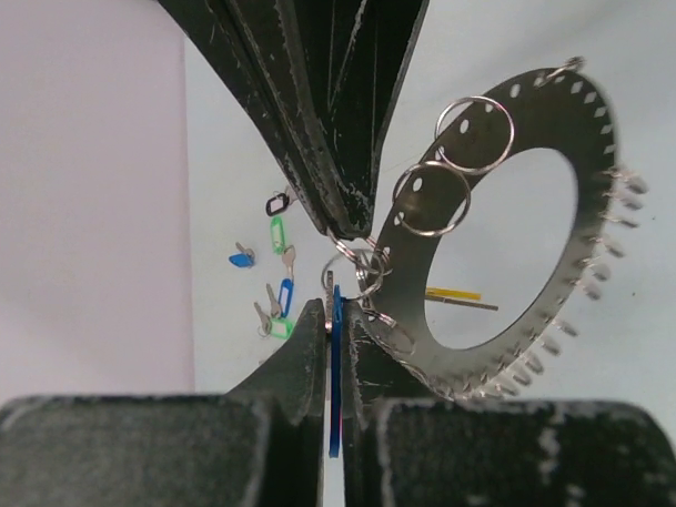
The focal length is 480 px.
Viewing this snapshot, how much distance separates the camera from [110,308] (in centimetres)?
69.0

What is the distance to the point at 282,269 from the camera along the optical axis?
0.595 meters

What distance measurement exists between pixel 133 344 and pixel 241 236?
23.1cm

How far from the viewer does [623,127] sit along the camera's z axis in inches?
12.61

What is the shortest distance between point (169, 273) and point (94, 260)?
0.112m

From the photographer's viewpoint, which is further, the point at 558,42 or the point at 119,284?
the point at 119,284

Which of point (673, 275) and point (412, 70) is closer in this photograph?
point (673, 275)

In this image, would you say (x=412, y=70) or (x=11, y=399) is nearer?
(x=412, y=70)

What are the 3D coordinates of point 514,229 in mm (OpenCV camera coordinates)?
(139, -19, 373)

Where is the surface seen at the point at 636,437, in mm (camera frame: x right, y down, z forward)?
(21, 13, 32)

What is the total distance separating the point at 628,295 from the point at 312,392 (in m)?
0.304

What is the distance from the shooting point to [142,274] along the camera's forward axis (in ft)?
2.402

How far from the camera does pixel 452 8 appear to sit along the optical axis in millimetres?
432

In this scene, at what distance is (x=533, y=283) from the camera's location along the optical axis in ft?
1.178

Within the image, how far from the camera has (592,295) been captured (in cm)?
32.8

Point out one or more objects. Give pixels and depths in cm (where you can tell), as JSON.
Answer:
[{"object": "thin yellow strip", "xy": [453, 294], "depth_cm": 41.0}, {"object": "table", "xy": [273, 263], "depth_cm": 61.1}, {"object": "flat silver perforated hoop", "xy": [546, 130]}, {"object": "blue plastic tag", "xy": [334, 363], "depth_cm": 9.9}]

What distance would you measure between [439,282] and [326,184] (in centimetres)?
31.1

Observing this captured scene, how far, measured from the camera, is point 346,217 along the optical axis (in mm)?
135
